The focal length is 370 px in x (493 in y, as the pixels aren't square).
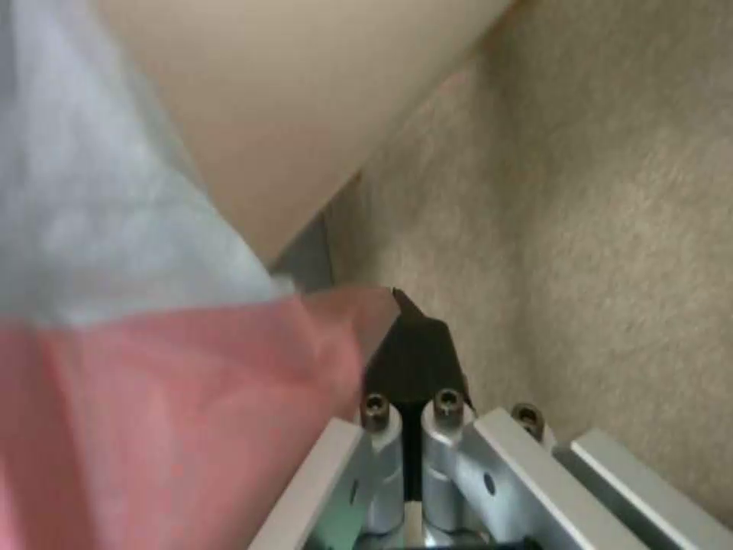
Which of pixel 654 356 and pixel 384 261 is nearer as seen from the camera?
pixel 654 356

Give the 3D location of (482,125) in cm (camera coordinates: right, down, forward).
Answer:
(15.8, -15.5, 51.4)

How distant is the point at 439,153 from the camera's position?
574 millimetres

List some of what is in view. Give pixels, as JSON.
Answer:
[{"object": "garbage bag", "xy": [153, 397]}]

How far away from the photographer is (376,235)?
2.294 feet

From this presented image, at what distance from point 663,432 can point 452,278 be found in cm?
28.1

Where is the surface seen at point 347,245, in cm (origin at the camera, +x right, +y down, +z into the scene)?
(-4.1, -4.5, 76.9)

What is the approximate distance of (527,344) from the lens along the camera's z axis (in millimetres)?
469

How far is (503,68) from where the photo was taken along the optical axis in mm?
490

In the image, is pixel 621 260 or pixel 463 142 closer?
pixel 621 260

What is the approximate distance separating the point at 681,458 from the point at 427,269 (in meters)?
0.349

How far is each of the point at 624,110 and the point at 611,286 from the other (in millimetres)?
138

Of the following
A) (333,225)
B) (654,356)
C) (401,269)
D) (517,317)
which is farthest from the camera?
(333,225)

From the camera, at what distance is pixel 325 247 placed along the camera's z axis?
805 millimetres

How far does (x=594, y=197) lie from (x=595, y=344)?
122 mm

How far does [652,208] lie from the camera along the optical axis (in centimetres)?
36.3

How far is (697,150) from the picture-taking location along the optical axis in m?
0.338

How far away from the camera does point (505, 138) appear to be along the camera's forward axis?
48.9 centimetres
